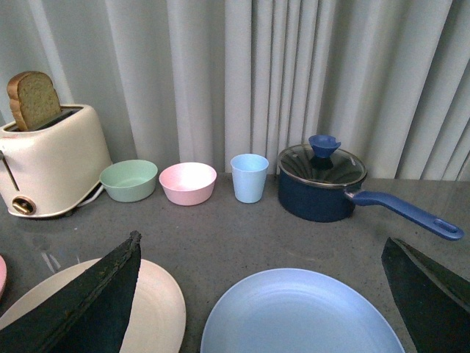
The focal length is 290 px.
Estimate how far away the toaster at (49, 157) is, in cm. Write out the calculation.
Actual size ≈ 15.5 cm
Opposite edges: (40, 128), (67, 211)
Size in the image = √((67 − 40)² + (211 − 128)²) = 87 px
Depth = focal length × actual size / size in the image = 290 × 15.5 / 87 = 51.7 cm
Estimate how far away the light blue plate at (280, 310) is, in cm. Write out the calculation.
Actual size ≈ 20.4 cm
Opposite edges: (212, 310), (377, 310)
Size in the image = 377 − 212 = 165 px
Depth = focal length × actual size / size in the image = 290 × 20.4 / 165 = 35.9 cm
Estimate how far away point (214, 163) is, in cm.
73.3
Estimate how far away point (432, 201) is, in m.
0.622
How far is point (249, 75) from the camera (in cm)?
58.3
